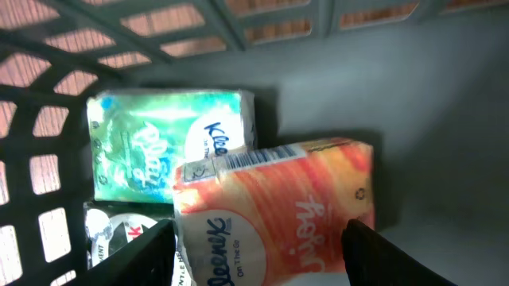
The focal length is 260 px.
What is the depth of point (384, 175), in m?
0.123
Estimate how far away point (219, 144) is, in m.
0.108
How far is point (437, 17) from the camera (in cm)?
10.3
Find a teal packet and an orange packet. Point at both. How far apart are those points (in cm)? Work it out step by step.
Teal packet: pixel (160, 128), depth ≈ 11.2 cm
Orange packet: pixel (269, 201), depth ≈ 8.6 cm
Gap across the image ≈ 5.3 cm
Depth gap = 11.2 - 8.6 = 2.6 cm
Distance = √(gap across the image² + depth gap²) = √(5.3² + 2.6²) = 5.9 cm
